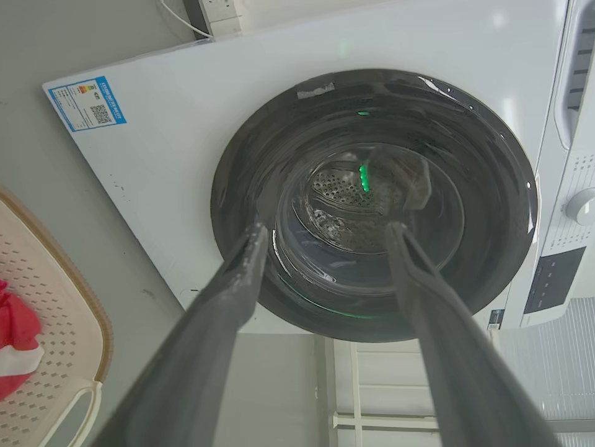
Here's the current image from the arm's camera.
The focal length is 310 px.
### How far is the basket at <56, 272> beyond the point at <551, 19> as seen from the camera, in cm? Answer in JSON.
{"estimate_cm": 9.3}

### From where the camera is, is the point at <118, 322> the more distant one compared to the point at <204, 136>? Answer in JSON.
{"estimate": true}

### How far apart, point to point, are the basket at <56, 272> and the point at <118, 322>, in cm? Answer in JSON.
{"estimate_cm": 29.7}

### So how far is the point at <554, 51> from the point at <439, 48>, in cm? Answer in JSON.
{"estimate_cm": 13.8}

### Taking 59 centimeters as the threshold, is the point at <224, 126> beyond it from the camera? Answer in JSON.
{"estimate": false}

